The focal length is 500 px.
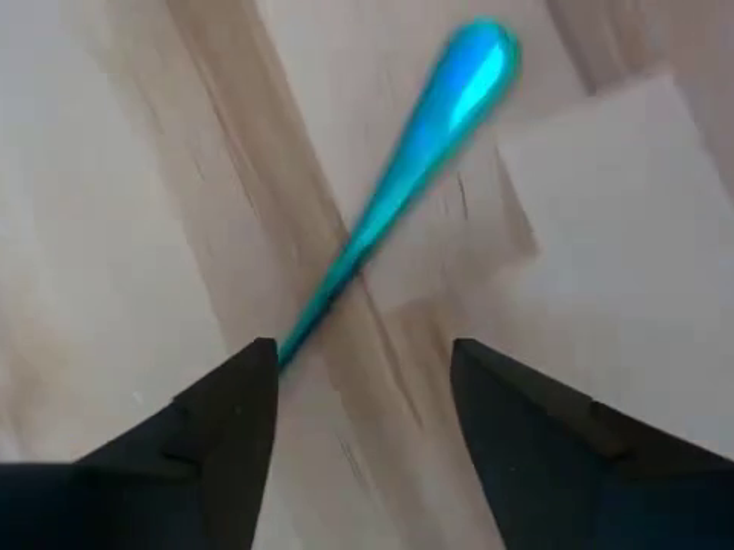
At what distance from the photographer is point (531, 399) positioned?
7.8 cm

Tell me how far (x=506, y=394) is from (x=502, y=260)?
0.053 meters

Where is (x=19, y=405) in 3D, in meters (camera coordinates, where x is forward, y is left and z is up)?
(0.146, 0.110, -0.041)

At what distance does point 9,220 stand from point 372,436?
0.429 feet

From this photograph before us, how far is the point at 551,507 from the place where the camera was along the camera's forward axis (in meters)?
0.071

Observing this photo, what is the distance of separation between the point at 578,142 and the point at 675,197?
0.085 feet

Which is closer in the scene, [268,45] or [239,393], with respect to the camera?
[239,393]

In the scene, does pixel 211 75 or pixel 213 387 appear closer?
pixel 213 387

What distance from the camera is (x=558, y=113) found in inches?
5.03

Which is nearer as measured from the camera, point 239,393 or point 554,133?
point 239,393

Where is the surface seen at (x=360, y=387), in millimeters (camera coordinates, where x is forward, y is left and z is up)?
(133, 2, -30)

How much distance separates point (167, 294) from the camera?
0.461ft

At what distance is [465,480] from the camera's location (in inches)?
5.09

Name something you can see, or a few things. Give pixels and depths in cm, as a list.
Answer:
- slim iridescent teal fork [404, 168]: 13.2 cm

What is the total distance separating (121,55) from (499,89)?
111 millimetres

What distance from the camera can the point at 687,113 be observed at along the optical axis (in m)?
0.124

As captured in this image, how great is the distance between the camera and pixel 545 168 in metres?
0.128

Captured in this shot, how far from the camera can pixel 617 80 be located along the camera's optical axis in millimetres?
126
